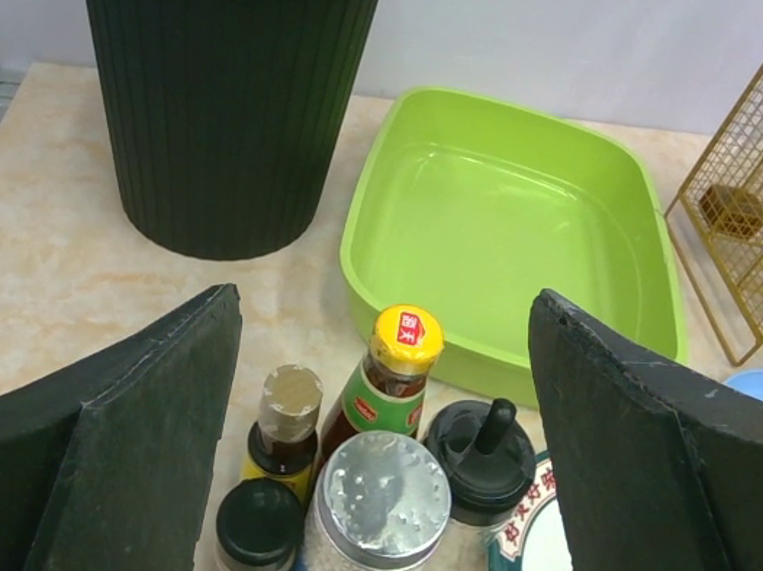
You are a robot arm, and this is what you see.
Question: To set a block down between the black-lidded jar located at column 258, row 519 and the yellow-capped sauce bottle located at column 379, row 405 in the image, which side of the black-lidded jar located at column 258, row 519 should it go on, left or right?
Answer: Right

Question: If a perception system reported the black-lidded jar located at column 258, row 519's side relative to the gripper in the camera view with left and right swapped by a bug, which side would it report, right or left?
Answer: Right

